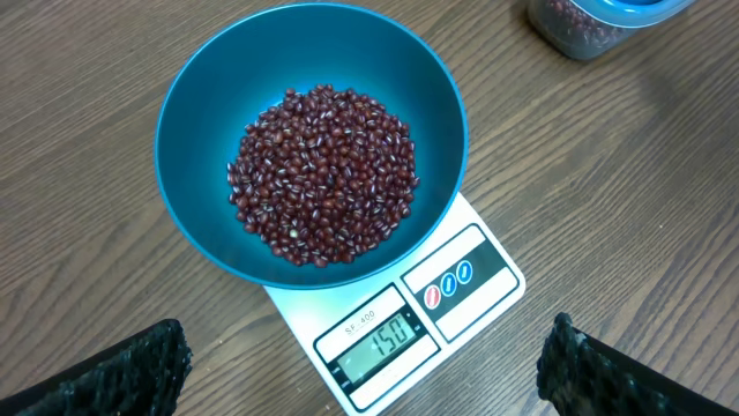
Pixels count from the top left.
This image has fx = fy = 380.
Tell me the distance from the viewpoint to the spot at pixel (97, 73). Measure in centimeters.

33.0 cm

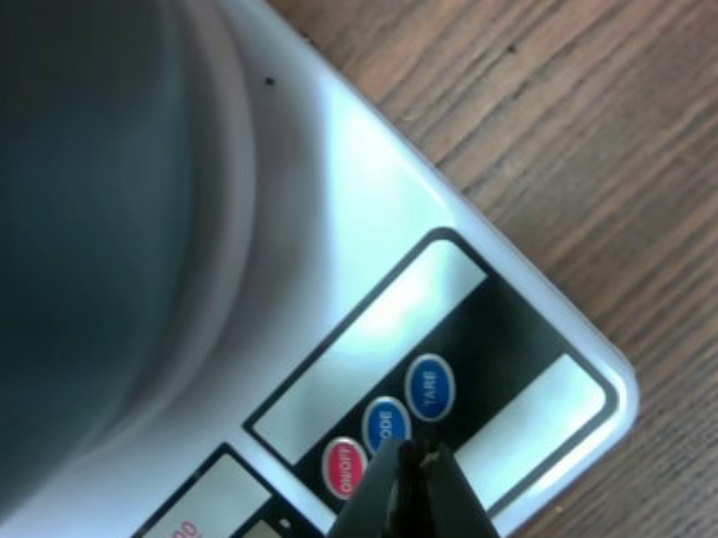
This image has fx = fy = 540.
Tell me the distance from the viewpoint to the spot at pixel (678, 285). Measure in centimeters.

12.0 cm

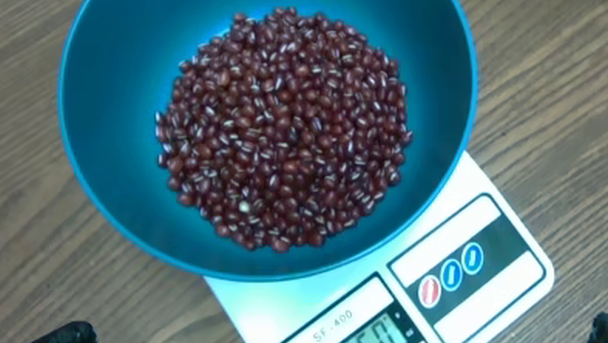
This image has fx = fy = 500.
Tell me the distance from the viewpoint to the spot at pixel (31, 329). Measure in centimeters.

28.3 cm

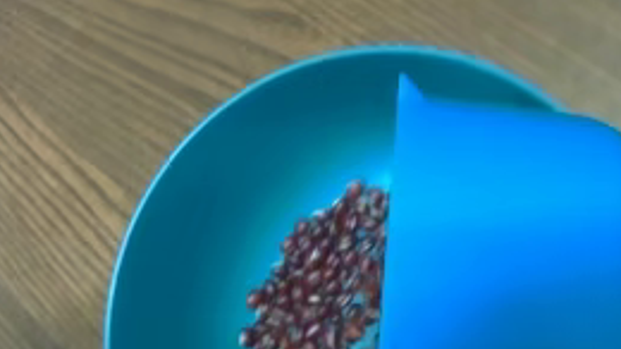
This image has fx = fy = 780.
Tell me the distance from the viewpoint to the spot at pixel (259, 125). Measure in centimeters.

26.7 cm

